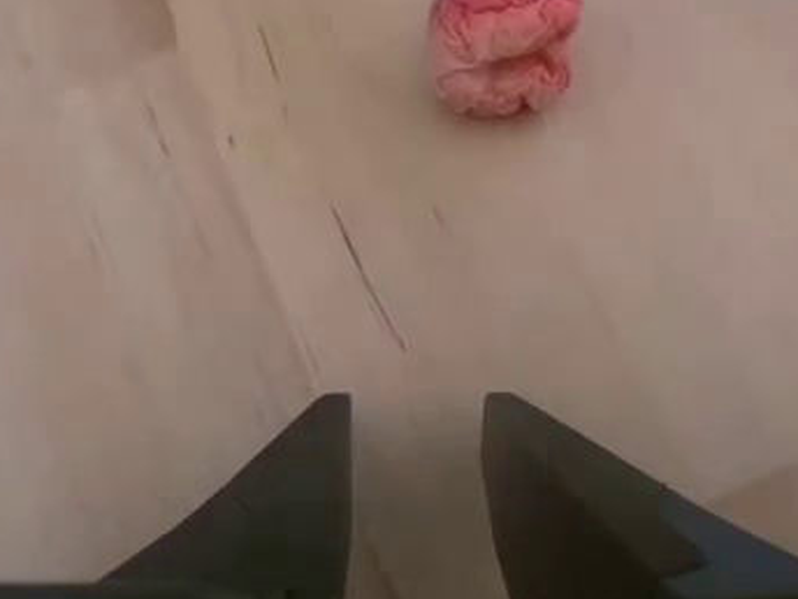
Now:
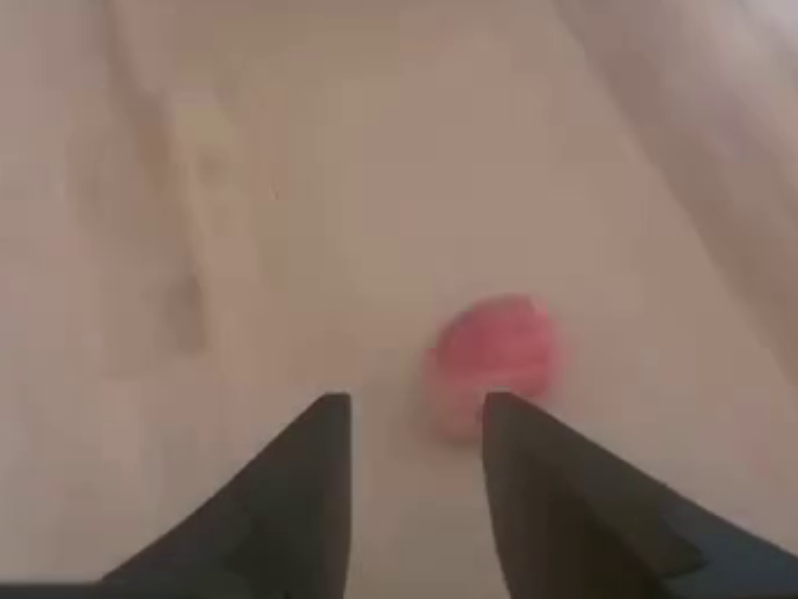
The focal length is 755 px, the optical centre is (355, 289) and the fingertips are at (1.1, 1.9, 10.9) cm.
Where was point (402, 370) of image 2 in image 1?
[402, 30]
